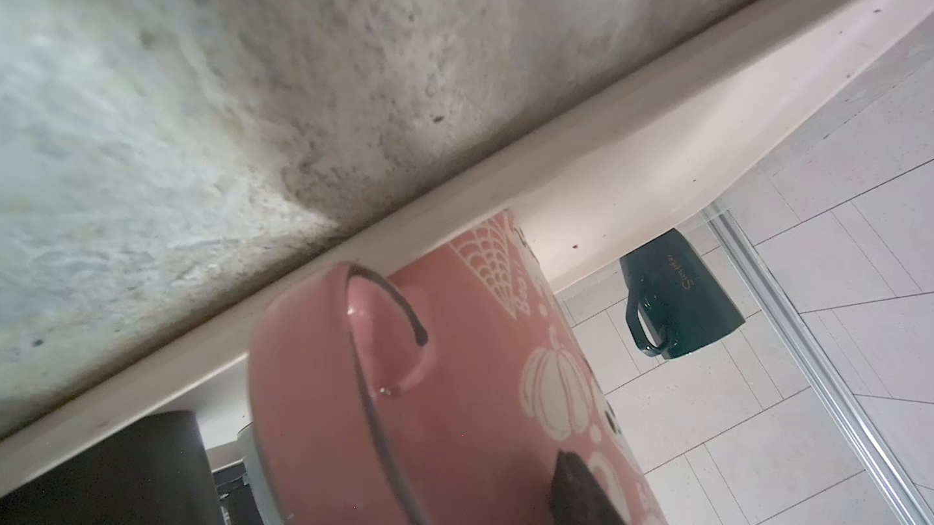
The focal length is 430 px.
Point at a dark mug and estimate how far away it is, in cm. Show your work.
Location: (680, 311)
Edge pixels: (627, 323), (711, 275)
Size in pixels = sqrt((711 - 627)^2 + (323 - 275)^2) = 97 px
Physical size ≈ 9.5 cm
Distance = focal length * physical size / size in pixels = 430 * 9.5 / 97 = 42.1 cm
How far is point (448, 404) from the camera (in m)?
0.090
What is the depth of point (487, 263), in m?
0.110
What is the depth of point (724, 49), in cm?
9.7
